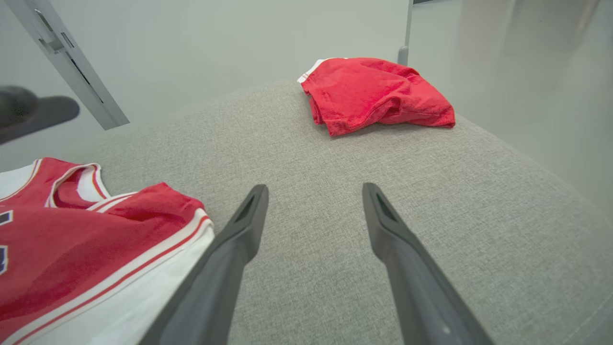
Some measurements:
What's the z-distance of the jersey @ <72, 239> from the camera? Roughly 17.1 centimetres
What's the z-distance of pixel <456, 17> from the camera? Roughly 231.8 centimetres
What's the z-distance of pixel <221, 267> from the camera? Roughly 6.9 centimetres
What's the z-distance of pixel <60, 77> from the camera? Roughly 56.9 centimetres
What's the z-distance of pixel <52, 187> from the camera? Roughly 23.0 centimetres
